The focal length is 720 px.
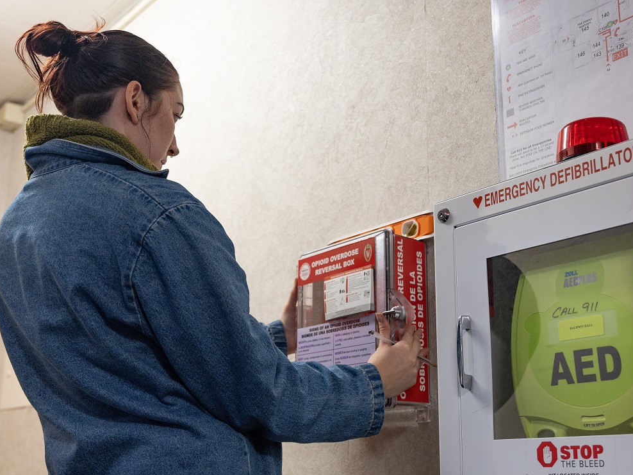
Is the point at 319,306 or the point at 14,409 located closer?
the point at 319,306

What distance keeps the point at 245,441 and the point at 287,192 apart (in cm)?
104

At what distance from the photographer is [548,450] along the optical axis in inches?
36.0

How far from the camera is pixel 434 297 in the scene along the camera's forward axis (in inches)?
57.5

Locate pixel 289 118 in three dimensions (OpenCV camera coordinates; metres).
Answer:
(-0.08, -0.34, 2.05)

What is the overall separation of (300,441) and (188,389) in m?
0.18

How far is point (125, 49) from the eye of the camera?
1.23 m

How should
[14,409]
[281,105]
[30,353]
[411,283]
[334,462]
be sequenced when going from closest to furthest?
1. [30,353]
2. [411,283]
3. [334,462]
4. [281,105]
5. [14,409]

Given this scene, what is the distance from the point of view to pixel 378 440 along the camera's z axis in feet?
5.00

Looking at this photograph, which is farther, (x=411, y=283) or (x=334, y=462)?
(x=334, y=462)

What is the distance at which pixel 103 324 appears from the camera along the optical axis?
1.02 m

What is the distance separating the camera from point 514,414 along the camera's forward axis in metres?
1.00

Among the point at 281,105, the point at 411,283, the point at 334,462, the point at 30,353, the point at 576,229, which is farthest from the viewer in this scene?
the point at 281,105

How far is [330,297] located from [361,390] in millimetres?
382

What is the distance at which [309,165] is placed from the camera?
76.1 inches

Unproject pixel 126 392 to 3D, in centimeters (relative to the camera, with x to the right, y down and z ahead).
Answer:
(-26, 21, 101)

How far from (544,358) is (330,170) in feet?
3.19

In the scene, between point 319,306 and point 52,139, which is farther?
point 319,306

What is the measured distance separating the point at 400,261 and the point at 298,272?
298 mm

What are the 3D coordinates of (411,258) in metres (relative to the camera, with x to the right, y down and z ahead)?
(0.19, 0.04, 1.41)

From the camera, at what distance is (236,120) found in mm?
2283

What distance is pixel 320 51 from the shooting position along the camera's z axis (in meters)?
1.97

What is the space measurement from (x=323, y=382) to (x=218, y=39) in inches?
66.2
